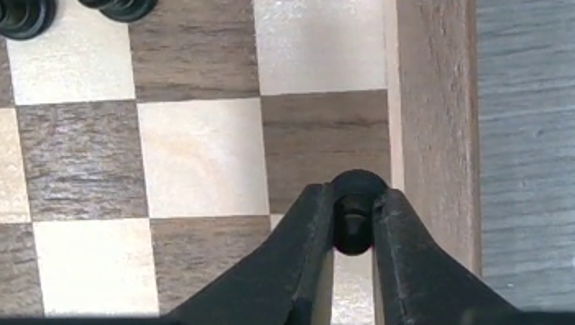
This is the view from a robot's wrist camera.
Input: If I'm looking through this camera, how far away is the board at pixel <429, 45>?
Output: ~6.5 inches
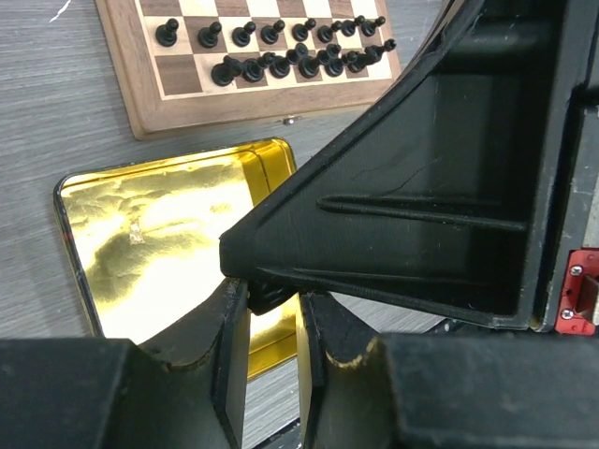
Input: If I'm looking through this camera, how far away is the board at pixel <128, 79>?
Output: ~11.1 inches
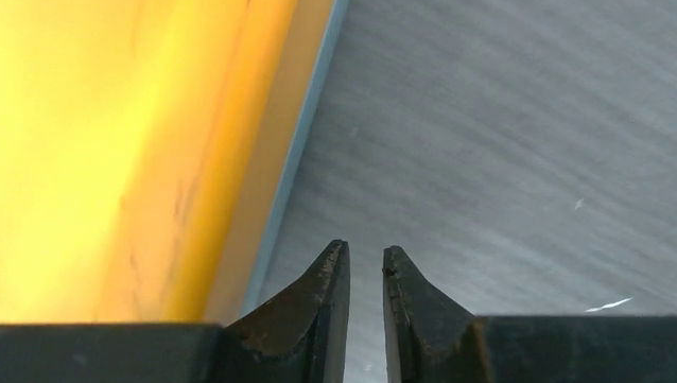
Input: If I'm looking through this camera, how far away is point <38, 283>?
Output: ~8.1 inches
